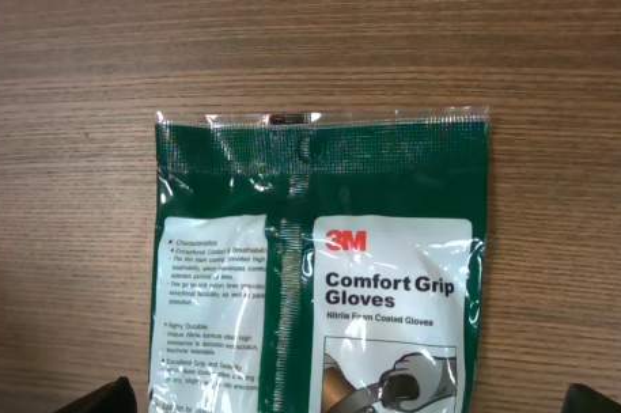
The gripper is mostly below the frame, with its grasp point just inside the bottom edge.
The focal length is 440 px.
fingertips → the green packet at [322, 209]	4 in
